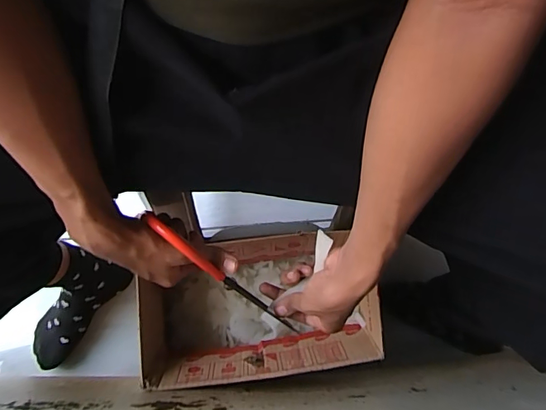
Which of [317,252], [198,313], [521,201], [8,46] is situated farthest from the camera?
[198,313]

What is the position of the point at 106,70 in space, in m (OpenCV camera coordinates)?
(-0.111, -0.090, 0.296)

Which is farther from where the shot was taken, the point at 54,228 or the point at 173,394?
the point at 173,394

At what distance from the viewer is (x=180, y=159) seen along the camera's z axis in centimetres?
36.4

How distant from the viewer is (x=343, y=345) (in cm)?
57.8

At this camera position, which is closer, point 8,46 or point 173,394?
point 8,46

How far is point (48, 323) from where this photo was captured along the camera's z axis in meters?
0.746

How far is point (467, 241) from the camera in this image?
16.76 inches

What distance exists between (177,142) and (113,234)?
3.76 inches

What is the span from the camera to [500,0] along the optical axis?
8.77 inches

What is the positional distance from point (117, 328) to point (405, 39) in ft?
2.377

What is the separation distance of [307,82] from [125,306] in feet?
2.159

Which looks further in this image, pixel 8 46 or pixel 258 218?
pixel 258 218

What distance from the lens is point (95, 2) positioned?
10.97 inches

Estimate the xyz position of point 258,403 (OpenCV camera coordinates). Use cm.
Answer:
(-1.5, 21.5, 47.8)

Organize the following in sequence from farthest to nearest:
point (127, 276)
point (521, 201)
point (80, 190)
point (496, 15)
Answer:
point (127, 276) > point (521, 201) > point (80, 190) > point (496, 15)

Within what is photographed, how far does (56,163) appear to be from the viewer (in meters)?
0.316

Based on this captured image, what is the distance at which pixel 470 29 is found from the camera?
0.782ft

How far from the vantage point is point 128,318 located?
0.807 metres

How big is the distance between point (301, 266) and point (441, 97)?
0.796 feet

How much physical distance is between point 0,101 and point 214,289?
431mm

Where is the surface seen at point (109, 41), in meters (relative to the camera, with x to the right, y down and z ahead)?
(-0.106, -0.107, 0.287)
